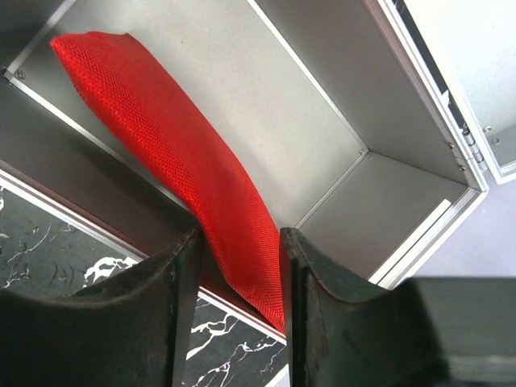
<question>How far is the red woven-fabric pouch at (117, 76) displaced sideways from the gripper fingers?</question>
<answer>Left by 44 mm</answer>
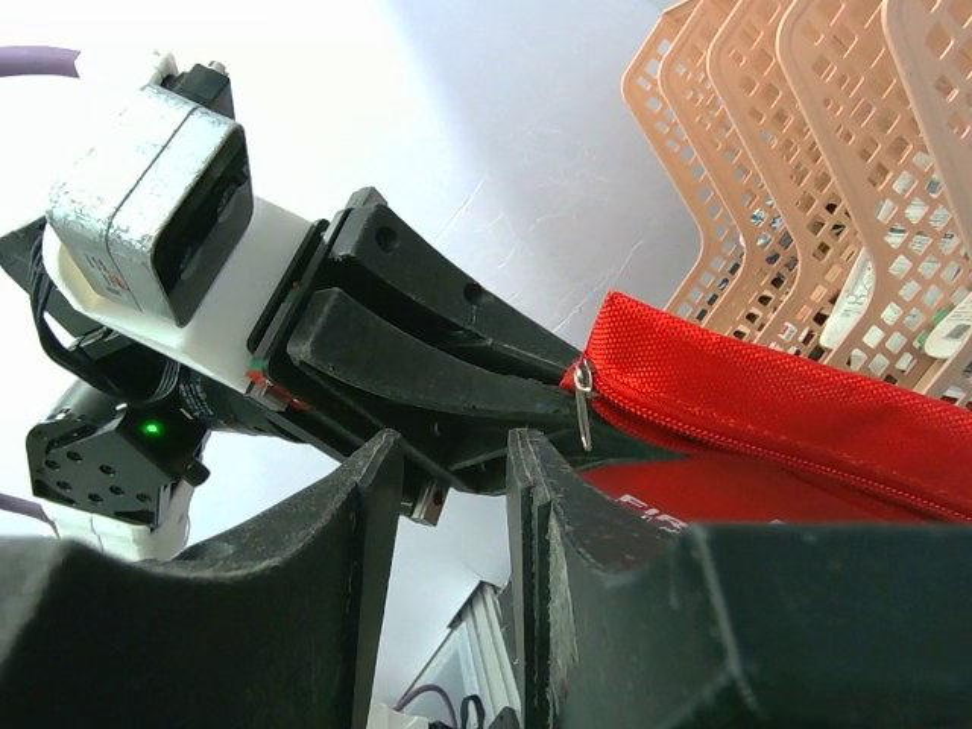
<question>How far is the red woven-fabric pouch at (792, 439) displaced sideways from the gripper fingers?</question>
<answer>Right by 86 mm</answer>
